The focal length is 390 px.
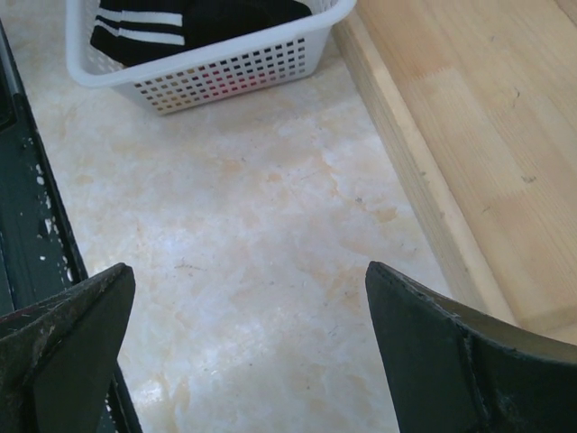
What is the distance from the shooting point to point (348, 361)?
0.320 m

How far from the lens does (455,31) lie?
16.72 inches

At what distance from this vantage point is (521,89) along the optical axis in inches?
15.34

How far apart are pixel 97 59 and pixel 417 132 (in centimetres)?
30.5

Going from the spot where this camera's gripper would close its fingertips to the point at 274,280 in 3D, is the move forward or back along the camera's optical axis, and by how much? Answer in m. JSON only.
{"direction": "forward", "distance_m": 0.202}

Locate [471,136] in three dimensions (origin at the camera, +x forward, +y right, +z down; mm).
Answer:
(377, 170, -75)

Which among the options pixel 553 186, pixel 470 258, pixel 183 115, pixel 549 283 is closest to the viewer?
pixel 470 258

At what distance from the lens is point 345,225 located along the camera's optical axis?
14.29 inches

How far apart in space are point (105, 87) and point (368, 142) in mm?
247

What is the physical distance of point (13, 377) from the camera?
71 millimetres

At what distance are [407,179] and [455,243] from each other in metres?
0.080

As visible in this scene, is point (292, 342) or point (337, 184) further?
point (337, 184)

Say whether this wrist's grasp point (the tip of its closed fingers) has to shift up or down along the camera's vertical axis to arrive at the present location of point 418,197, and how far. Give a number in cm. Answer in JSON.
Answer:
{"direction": "up", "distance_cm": 3.8}

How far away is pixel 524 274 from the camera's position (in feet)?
1.073

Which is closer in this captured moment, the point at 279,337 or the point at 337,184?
the point at 279,337

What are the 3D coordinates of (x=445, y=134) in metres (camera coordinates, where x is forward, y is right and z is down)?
(0.381, 0.148, -0.077)

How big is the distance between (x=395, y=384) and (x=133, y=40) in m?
0.397

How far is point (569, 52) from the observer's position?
39.9cm

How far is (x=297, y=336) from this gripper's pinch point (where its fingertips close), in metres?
0.201

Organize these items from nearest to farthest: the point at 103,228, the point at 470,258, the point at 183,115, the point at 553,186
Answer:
the point at 470,258 < the point at 553,186 < the point at 103,228 < the point at 183,115

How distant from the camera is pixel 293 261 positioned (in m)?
0.355

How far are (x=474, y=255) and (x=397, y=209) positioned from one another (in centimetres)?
8.9

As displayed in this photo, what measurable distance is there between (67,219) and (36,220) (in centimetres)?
3.3

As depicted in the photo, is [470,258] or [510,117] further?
[510,117]

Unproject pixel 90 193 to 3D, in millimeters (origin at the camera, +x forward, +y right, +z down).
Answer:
(406, -214, -25)

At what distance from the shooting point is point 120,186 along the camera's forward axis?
405 millimetres

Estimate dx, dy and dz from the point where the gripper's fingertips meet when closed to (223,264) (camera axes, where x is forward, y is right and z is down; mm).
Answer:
(213, -46, 24)
